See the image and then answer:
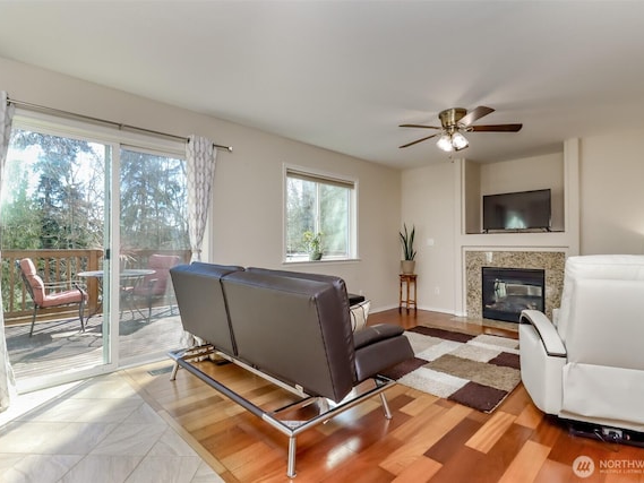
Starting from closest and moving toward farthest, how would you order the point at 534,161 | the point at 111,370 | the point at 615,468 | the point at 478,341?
the point at 615,468
the point at 111,370
the point at 478,341
the point at 534,161

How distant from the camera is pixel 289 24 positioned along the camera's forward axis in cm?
211

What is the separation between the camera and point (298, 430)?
5.47 ft

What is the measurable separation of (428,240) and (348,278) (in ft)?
5.76

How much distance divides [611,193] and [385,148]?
9.69 ft

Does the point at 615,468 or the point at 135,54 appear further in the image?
the point at 135,54

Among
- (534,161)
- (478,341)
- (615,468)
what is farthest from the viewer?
(534,161)

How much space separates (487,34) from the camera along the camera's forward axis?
2222mm

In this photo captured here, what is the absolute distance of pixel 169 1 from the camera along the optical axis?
189 centimetres

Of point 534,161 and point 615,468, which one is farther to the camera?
point 534,161

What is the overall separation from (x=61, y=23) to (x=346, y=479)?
3.17 meters

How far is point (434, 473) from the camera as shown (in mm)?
1684

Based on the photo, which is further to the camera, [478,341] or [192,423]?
[478,341]

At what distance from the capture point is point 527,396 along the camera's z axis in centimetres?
255

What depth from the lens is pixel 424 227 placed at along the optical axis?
5987mm

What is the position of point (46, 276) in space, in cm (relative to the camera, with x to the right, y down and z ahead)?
(-234, 30, 274)

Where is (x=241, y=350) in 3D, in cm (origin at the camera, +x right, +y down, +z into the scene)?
(-56, 76, 228)

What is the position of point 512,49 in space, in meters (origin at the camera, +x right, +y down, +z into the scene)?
(1.36, -1.38, 2.39)

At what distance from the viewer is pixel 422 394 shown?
2584 millimetres

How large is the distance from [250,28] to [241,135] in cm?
181

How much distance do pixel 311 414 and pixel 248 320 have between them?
821 mm

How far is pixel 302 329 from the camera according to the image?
169cm

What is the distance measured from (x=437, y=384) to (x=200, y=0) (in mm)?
3182
